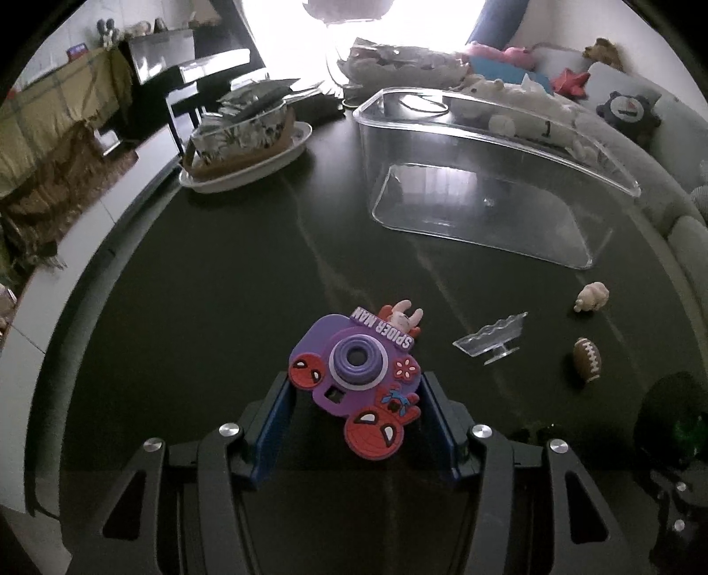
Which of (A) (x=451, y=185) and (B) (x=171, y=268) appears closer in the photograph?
(A) (x=451, y=185)

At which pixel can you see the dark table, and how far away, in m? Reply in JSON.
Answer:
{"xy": [199, 288], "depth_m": 0.206}

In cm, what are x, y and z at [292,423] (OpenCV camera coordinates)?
(-3.5, 6.5, 14.1)

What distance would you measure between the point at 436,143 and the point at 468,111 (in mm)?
145

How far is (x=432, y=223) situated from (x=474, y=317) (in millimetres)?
85

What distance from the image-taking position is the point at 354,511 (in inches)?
4.37

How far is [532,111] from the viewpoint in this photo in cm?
31.8

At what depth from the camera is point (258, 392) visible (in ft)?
0.50

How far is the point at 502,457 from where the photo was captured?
2.43 inches

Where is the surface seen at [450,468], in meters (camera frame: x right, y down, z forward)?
(0.028, 0.048, 0.067)

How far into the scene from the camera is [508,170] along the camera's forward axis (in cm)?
14.4

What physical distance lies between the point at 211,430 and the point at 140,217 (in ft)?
5.07

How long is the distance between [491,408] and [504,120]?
1.367 ft

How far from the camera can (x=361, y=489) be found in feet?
0.39

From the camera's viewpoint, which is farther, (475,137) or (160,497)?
(475,137)

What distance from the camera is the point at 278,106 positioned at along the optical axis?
29.0 cm

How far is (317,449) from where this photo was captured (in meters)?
0.13

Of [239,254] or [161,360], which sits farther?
[239,254]
